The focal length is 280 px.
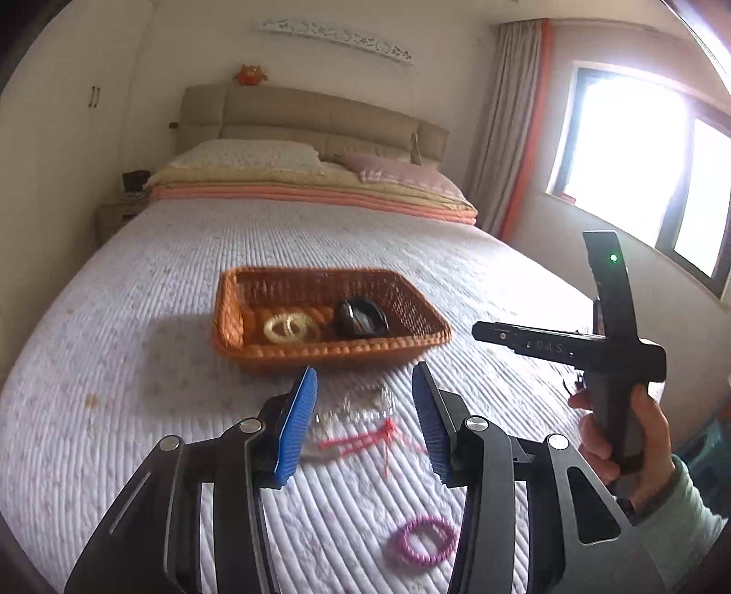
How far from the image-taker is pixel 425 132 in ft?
5.813

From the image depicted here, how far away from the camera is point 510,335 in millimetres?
211

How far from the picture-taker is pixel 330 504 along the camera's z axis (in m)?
0.193

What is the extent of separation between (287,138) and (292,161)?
1.590 ft

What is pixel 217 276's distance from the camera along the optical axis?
0.467m

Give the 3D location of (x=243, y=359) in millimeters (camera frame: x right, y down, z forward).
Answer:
(-113, 53, 241)

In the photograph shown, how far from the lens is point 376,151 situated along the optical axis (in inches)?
66.77

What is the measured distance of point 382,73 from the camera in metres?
1.537

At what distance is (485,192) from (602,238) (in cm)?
226.6

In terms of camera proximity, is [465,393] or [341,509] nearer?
[341,509]

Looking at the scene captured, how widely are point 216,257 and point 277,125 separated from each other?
1327mm

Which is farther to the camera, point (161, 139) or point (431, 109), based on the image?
point (431, 109)

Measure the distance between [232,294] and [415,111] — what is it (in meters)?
2.112

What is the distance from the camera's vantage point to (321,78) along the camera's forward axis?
4.705 ft

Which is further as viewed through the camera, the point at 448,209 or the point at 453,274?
the point at 448,209

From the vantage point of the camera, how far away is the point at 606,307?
143mm

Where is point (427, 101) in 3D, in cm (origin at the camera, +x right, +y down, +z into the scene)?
(48.5, -157.0, 175.4)
